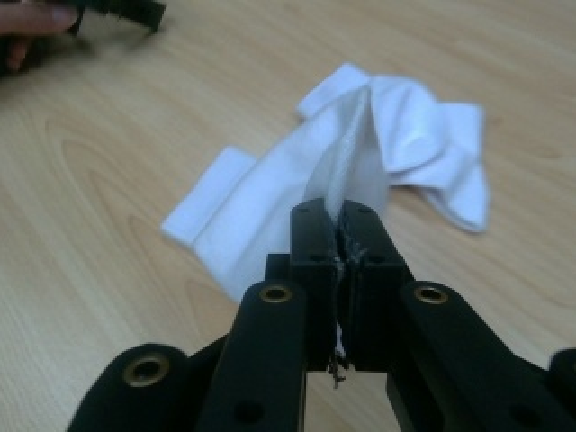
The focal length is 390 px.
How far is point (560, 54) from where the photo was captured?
304 millimetres

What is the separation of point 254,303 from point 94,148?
9.61 inches

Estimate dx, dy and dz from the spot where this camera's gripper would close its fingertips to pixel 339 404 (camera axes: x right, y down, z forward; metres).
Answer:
(0.014, 0.079, 0.065)

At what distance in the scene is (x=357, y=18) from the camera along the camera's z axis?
34.0cm

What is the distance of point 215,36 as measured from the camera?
0.333 meters

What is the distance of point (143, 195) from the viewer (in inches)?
9.62

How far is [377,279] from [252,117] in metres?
0.222

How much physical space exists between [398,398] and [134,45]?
34.9 centimetres

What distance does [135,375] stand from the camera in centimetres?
5.8

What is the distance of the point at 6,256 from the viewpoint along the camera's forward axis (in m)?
0.225

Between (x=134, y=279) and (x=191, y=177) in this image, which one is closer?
(x=134, y=279)

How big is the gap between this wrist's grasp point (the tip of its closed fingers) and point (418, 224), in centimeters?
13.1

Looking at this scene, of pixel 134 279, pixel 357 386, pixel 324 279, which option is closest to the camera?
pixel 324 279

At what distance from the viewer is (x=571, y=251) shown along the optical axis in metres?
0.213

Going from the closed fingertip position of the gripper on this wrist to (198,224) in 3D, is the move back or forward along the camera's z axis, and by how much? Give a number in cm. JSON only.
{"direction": "forward", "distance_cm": 11.5}

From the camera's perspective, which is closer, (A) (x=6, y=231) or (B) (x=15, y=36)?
(A) (x=6, y=231)

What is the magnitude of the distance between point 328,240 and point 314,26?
0.302 metres

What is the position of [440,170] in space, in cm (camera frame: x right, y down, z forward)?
(8.7, -2.6, 22.3)

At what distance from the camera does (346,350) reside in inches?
3.23

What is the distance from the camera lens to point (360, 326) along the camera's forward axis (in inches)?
3.10

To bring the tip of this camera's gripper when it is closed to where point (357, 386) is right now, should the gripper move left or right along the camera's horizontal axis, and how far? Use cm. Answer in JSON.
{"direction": "right", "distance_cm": 2.2}

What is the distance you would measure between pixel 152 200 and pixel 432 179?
0.168 meters

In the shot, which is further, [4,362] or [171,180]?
[171,180]

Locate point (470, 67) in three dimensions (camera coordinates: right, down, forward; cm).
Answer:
(14.1, -11.5, 29.9)

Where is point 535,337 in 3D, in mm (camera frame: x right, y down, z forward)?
(121, 59, 189)

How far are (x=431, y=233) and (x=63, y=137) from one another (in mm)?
253

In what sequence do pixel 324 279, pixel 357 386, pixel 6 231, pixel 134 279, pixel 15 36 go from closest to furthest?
pixel 324 279 → pixel 357 386 → pixel 134 279 → pixel 6 231 → pixel 15 36
